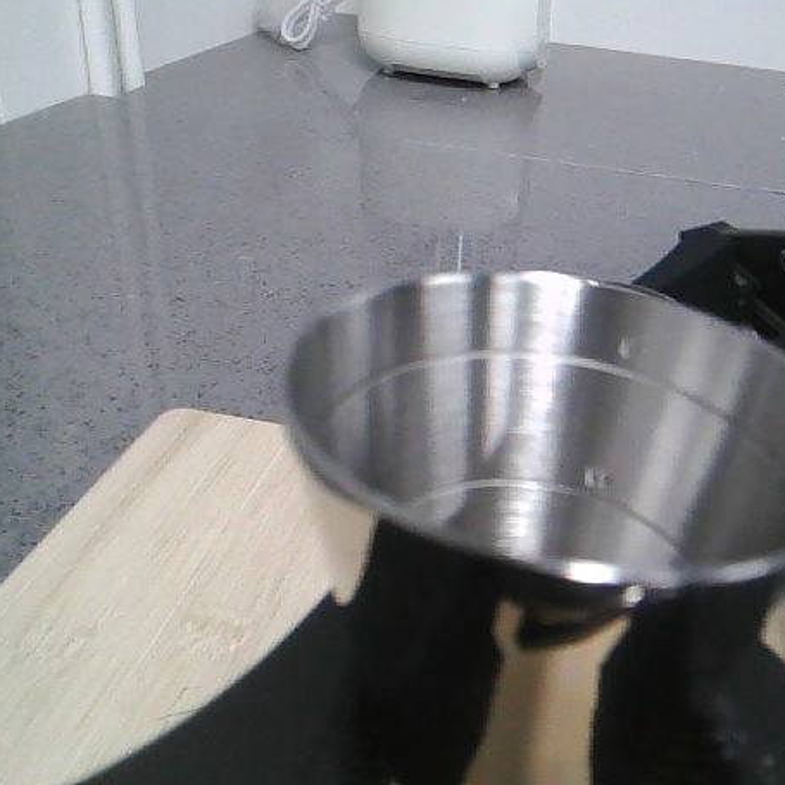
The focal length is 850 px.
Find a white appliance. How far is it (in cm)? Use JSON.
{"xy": [468, 18], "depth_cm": 89.1}
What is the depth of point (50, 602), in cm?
24.7
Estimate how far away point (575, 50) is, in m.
1.22
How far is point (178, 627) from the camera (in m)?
0.25
